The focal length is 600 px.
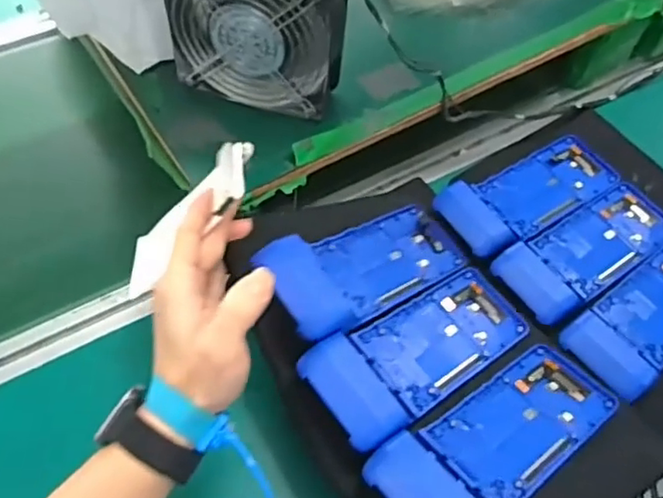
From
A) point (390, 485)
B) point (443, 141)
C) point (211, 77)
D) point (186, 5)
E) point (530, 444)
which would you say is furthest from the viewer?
point (443, 141)

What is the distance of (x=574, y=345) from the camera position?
542 mm

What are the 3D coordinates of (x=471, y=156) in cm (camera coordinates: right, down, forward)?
(16.6, -11.0, 72.2)

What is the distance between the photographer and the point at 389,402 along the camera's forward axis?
41.5 centimetres

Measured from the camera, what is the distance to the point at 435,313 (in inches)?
20.84

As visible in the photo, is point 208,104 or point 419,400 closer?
point 419,400

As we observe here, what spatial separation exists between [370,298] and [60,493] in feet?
0.88

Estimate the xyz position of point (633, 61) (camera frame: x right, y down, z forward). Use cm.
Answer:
(40.4, -25.0, 82.1)

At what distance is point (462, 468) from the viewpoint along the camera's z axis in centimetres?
42.7

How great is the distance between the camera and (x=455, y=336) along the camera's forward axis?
0.52 metres

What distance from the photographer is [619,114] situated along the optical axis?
794mm

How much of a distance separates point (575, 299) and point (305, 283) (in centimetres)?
27.4

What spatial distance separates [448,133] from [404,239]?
0.24 meters

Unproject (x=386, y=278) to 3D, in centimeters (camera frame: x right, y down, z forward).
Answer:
(4.9, 2.6, 53.5)

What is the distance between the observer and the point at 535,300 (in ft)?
1.86

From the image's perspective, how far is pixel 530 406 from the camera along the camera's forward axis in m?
0.48

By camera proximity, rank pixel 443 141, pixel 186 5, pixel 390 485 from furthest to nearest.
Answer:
pixel 443 141
pixel 186 5
pixel 390 485

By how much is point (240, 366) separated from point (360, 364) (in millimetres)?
96

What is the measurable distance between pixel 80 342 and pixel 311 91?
322mm

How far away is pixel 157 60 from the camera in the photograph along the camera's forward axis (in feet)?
2.03

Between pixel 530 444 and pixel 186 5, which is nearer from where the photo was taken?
pixel 530 444

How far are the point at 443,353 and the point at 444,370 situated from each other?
17 mm
